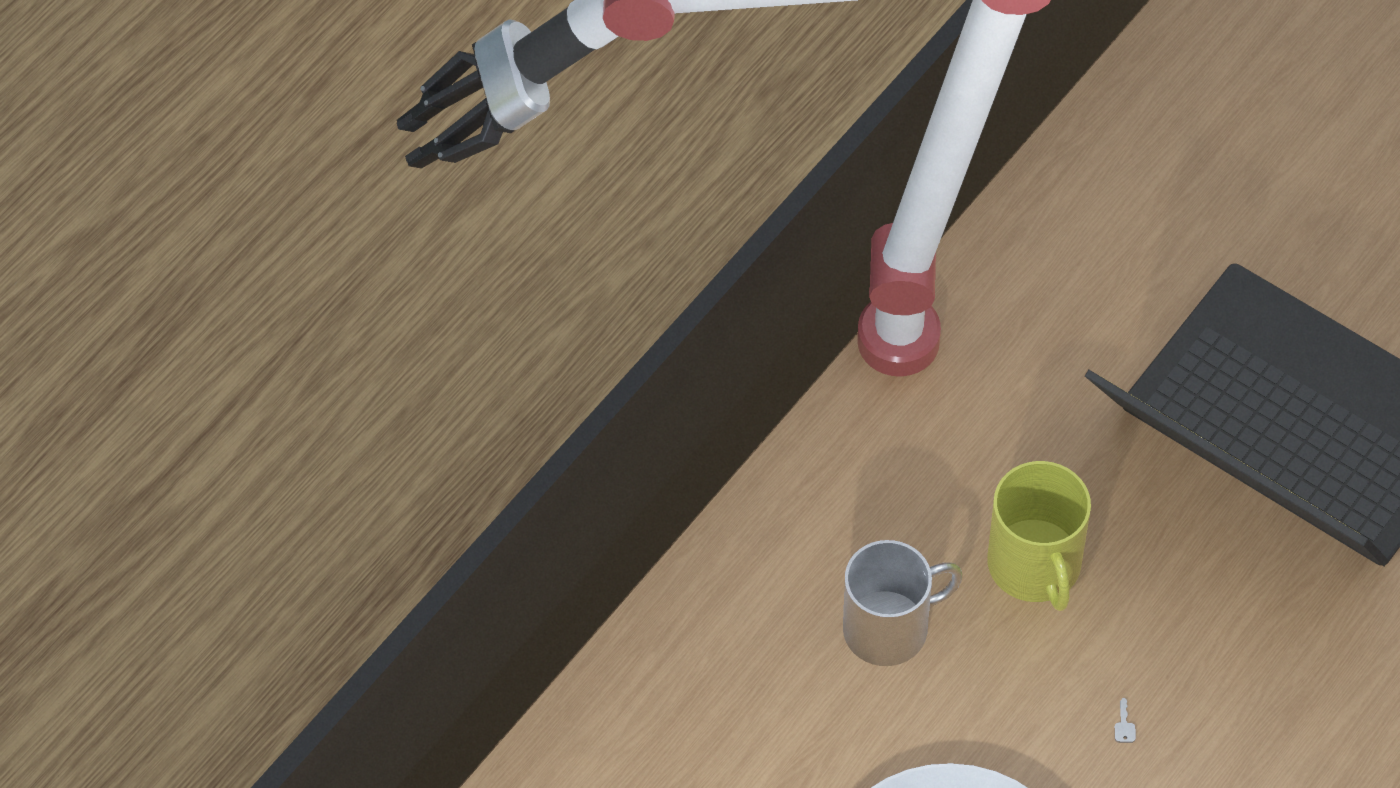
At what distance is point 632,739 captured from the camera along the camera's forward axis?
3353 mm

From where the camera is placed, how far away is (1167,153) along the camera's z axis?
3.688 meters

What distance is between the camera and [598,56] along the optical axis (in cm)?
485.2

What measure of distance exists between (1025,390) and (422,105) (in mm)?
688

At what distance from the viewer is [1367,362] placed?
11.612ft

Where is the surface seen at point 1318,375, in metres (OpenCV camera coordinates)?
(0.618, -0.018, 3.533)

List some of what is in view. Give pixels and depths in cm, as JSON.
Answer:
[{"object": "key", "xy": [1124, 726], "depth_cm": 334.8}, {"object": "laptop", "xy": [1282, 408], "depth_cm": 351.4}]

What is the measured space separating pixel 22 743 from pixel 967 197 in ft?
4.487

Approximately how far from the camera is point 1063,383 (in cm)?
354.7

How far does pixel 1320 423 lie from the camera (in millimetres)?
3504

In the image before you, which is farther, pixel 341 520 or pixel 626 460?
pixel 341 520

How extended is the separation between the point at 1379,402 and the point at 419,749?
1.009 m

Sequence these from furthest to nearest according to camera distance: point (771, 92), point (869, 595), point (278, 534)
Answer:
1. point (771, 92)
2. point (278, 534)
3. point (869, 595)

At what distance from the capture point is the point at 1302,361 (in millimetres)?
3541

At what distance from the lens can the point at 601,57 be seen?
485.1cm

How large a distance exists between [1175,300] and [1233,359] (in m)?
0.094

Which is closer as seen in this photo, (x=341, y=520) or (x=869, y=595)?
(x=869, y=595)

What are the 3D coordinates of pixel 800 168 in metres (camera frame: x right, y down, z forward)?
(0.135, -0.303, 4.752)
